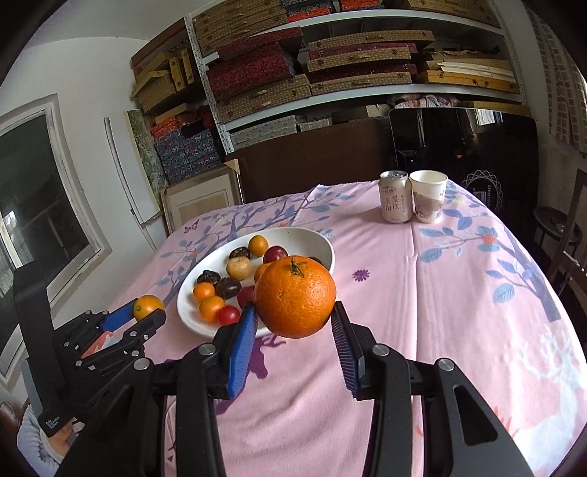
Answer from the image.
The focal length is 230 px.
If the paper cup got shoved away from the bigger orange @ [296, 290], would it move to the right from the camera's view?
yes
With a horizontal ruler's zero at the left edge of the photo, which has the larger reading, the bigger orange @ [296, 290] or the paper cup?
the paper cup
